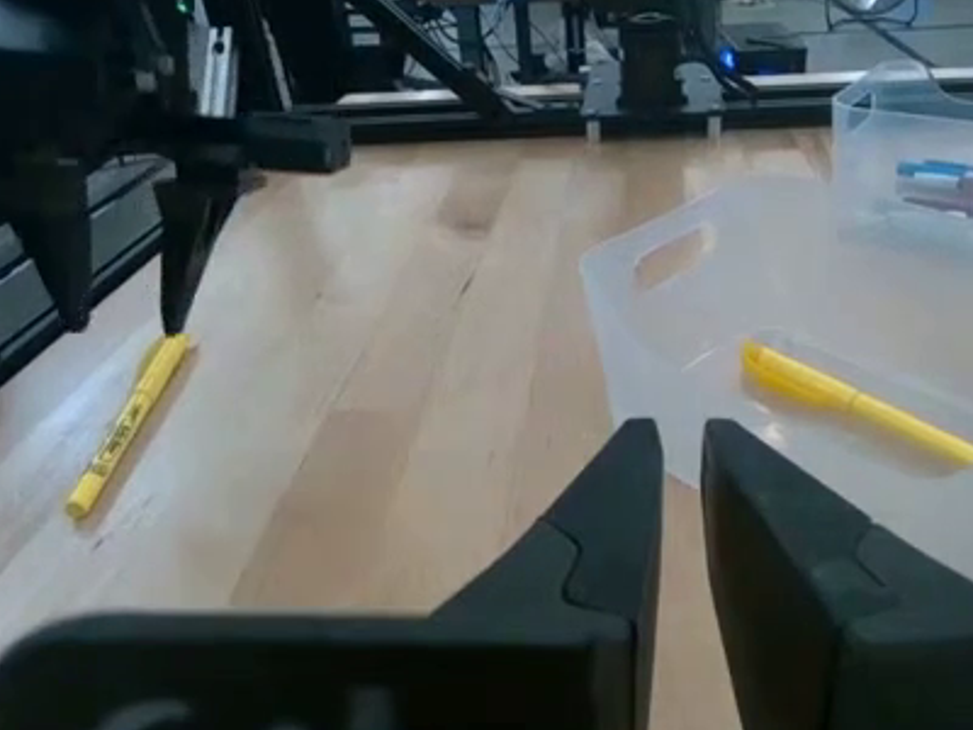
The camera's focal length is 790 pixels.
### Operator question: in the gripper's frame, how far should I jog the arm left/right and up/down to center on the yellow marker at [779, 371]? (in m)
0.071 meters to the right and 0.088 meters down

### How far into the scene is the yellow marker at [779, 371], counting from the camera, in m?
0.372 meters

